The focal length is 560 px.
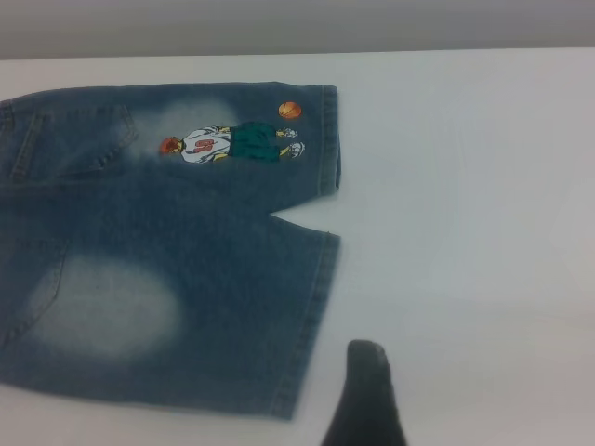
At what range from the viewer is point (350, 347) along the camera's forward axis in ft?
1.54

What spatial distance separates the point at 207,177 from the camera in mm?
600

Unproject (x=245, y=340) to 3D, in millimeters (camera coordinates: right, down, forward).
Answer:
(-39, 94, 475)

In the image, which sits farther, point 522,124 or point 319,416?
point 522,124

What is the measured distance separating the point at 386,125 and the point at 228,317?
0.29m

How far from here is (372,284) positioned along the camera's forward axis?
50.5 cm

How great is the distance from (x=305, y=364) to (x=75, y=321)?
0.20 m

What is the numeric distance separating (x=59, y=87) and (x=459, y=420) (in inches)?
25.99

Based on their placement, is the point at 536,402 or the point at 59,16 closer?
the point at 536,402

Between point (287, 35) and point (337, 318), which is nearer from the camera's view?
point (337, 318)

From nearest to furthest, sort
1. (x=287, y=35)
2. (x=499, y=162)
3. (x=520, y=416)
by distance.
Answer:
(x=520, y=416) < (x=499, y=162) < (x=287, y=35)

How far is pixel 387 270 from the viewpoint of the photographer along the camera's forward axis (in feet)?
1.68

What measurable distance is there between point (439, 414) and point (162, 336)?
0.761 feet

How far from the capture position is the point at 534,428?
1.366 feet

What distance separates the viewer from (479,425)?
16.62 inches

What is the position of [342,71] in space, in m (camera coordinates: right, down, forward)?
(0.063, -0.200, 0.719)

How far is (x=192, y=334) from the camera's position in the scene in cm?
48.1

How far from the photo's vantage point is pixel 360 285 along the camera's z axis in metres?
0.51

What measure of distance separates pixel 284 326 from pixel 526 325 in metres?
0.20

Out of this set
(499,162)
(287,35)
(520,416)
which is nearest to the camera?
(520,416)

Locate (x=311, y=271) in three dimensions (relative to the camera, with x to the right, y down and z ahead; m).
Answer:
(0.018, 0.040, 0.514)

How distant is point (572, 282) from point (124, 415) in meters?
0.39

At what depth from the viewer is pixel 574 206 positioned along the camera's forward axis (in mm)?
540
